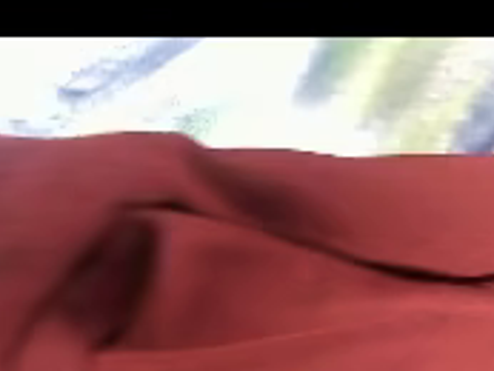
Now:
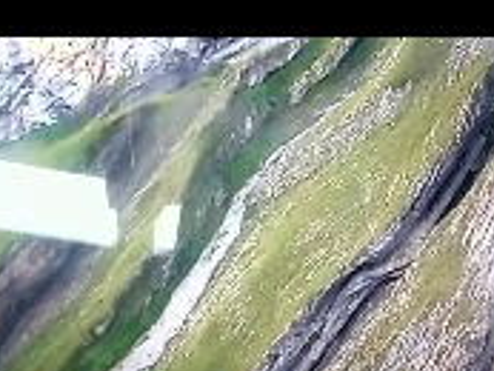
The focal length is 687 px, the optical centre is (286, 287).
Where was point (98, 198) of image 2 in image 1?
out of view
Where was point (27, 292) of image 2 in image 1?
out of view
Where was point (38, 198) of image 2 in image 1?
out of view
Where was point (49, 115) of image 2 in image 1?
out of view
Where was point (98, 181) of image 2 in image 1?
out of view
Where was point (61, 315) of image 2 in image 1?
out of view
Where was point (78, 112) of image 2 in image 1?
out of view
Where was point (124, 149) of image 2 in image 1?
out of view
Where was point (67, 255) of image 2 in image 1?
out of view
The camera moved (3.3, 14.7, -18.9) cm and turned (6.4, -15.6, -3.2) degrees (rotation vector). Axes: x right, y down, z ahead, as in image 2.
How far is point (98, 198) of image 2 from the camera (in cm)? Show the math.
Match in image 1: out of view, so can't triangulate
Estimated depth ≈ 45.2 cm
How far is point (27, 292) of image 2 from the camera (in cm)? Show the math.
Match in image 1: out of view, so can't triangulate
Estimated depth ≈ 45.9 cm
